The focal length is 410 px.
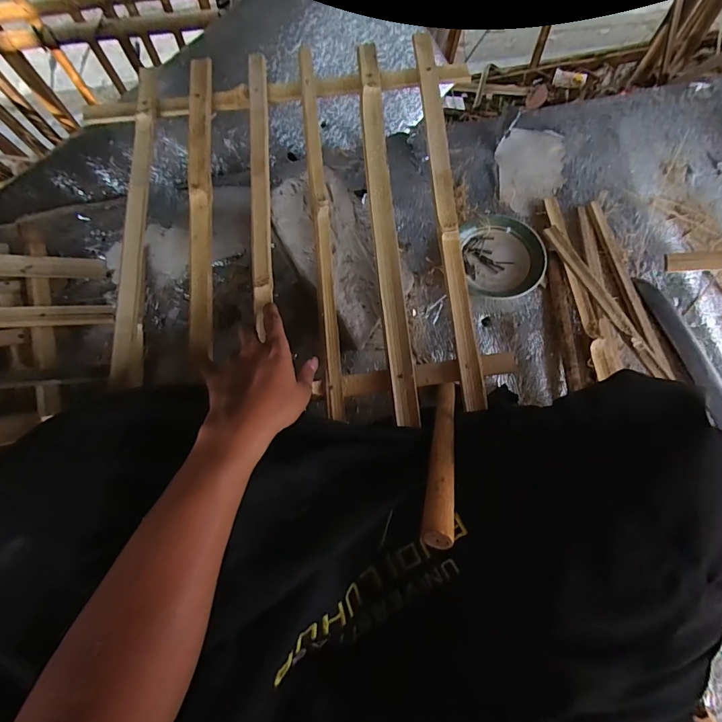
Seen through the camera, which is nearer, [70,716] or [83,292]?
[70,716]

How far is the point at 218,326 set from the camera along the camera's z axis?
0.555 metres

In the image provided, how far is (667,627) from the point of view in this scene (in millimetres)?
295

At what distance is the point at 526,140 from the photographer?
653 millimetres

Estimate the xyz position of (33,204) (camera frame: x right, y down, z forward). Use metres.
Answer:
(-0.535, -0.256, 0.670)

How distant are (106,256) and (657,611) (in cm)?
70.0

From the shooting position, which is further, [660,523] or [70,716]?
[660,523]

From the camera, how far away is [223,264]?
0.578 metres

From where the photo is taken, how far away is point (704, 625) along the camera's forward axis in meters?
0.300

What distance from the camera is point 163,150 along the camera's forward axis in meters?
0.694

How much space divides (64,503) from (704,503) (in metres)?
0.489

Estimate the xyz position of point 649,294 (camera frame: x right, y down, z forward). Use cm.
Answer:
(40.8, -9.5, 58.1)

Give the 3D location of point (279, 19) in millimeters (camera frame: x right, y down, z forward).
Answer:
(-140, -592, 713)

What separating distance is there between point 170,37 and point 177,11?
69mm

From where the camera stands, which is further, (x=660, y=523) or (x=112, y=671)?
(x=660, y=523)

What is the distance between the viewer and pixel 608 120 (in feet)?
2.161

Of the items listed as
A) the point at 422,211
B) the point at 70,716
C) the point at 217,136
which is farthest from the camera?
the point at 217,136

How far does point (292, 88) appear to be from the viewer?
1.842 feet

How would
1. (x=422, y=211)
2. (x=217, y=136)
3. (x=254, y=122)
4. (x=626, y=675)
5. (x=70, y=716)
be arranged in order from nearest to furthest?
1. (x=70, y=716)
2. (x=626, y=675)
3. (x=254, y=122)
4. (x=422, y=211)
5. (x=217, y=136)

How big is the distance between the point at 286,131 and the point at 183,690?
0.776 meters

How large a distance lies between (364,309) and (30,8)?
116.4 cm

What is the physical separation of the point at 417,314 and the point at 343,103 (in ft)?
1.520

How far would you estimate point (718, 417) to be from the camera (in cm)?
53.6
